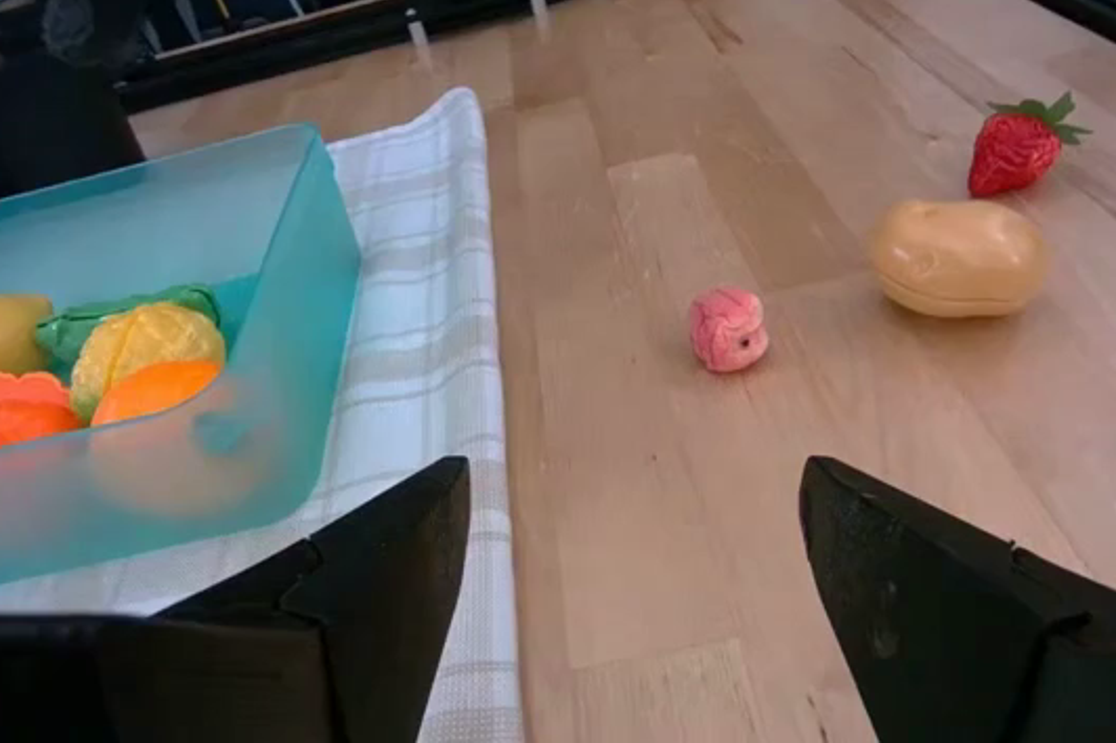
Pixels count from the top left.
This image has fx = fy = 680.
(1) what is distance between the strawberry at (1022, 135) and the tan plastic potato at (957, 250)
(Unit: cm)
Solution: About 9.2 cm, straight-line.
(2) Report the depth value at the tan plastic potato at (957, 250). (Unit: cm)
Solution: 22.3 cm from the camera.
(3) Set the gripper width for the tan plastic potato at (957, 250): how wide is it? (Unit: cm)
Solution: It measures about 3.9 cm.
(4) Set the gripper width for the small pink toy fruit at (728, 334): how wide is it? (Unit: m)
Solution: Roughly 0.026 m.
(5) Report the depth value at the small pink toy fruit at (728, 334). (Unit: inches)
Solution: Somewhere near 9.4 in.
